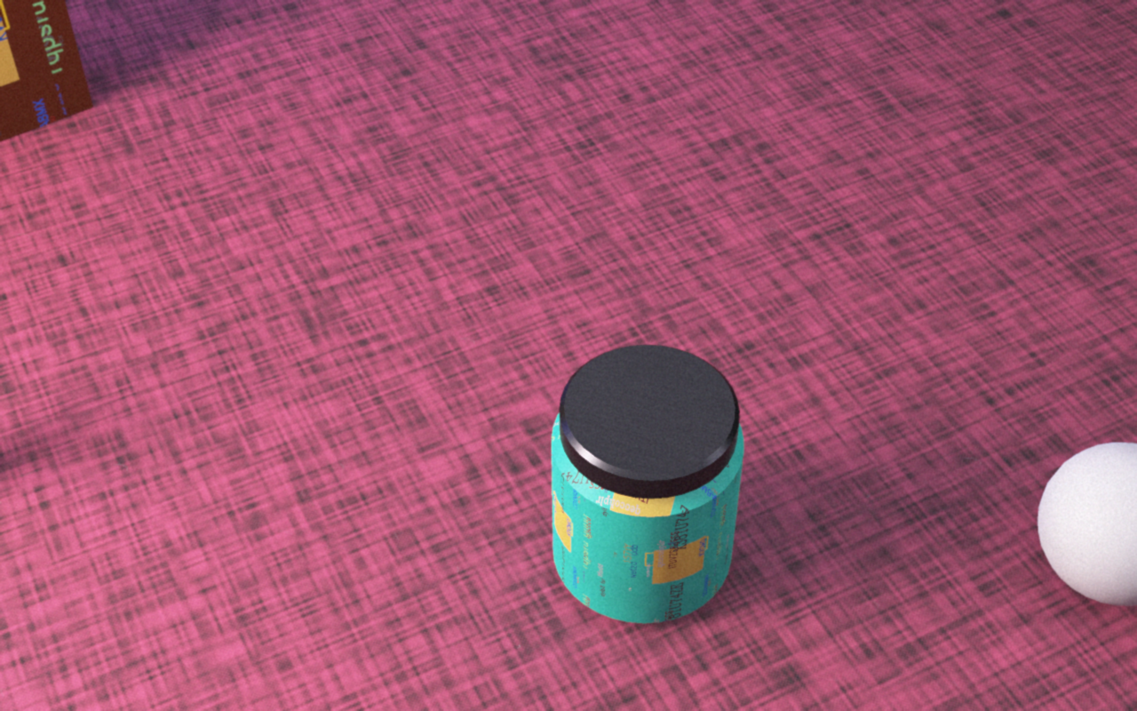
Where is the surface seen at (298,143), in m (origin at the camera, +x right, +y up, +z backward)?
(-0.146, 0.115, -0.899)

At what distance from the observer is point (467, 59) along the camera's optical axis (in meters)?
0.950

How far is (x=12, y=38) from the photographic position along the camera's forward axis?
865 mm

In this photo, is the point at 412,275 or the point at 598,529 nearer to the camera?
the point at 598,529

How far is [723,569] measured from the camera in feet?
2.244

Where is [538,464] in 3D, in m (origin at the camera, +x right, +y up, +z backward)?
(-0.013, -0.049, -0.746)

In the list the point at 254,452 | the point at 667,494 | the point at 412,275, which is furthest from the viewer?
the point at 412,275

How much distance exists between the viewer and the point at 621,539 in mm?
641

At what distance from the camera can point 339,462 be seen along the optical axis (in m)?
0.747

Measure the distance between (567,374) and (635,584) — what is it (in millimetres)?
150

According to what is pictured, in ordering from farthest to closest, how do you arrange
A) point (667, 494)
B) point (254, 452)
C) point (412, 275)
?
point (412, 275) → point (254, 452) → point (667, 494)

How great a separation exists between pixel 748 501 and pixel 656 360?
107 mm

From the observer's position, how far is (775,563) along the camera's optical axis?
0.708 meters

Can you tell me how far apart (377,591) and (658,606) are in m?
0.120

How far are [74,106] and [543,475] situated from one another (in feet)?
1.198

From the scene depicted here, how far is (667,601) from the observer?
0.671 meters

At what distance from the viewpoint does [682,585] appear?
666mm

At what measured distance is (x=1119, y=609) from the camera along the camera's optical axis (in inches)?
27.24

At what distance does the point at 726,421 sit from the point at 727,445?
1.1 cm

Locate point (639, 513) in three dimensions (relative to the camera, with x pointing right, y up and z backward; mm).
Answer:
(27, -60, -628)

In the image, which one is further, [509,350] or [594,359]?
[509,350]

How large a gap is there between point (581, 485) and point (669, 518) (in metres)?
0.036
